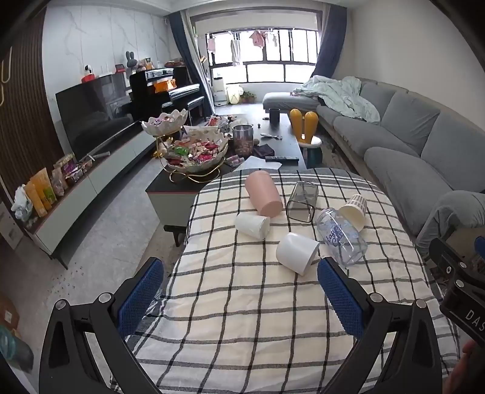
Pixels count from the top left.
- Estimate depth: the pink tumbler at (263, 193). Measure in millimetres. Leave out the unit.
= 426
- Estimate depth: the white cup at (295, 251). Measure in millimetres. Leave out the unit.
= 304
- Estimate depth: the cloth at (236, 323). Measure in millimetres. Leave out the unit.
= 265
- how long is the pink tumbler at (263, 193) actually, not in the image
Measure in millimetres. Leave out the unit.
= 121
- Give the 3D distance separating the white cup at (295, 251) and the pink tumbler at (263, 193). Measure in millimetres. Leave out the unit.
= 167
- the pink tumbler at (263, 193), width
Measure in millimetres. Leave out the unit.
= 68
